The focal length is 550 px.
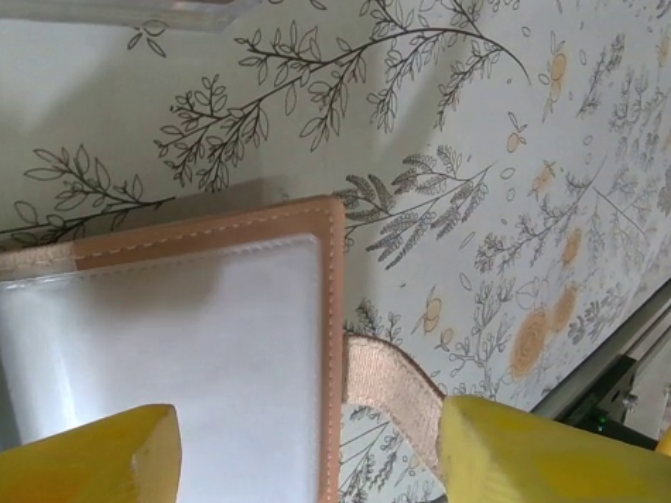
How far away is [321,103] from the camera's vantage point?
14.1cm

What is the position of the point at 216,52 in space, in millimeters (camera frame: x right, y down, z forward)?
(-25, -43, 115)

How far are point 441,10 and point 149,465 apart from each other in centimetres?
14.8

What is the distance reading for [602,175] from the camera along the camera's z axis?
0.306 m

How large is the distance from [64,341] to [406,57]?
0.119 meters

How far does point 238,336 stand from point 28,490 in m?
0.056

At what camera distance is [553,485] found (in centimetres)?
6.6

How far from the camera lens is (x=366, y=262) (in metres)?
0.174

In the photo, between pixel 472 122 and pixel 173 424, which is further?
pixel 472 122

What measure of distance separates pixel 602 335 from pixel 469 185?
9.64 inches

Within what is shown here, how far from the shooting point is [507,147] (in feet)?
0.721

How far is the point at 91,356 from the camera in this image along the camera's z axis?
0.100 meters

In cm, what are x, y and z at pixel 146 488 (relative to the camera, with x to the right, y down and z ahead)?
(-2.6, 3.3, 7.6)

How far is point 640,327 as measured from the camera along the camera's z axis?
0.459 meters

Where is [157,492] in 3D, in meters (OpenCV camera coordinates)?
(-0.026, 0.036, 0.081)

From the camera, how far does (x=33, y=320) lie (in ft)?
0.301

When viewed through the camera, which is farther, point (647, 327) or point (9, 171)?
point (647, 327)

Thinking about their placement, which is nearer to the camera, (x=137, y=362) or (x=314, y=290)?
(x=137, y=362)

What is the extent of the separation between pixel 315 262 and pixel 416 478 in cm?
15.7

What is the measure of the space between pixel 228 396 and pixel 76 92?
69mm

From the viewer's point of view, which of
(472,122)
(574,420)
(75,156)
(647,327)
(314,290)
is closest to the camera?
(75,156)

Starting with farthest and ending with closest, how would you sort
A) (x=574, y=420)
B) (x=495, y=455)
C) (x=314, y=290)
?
(x=574, y=420)
(x=314, y=290)
(x=495, y=455)

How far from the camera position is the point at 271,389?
0.417ft
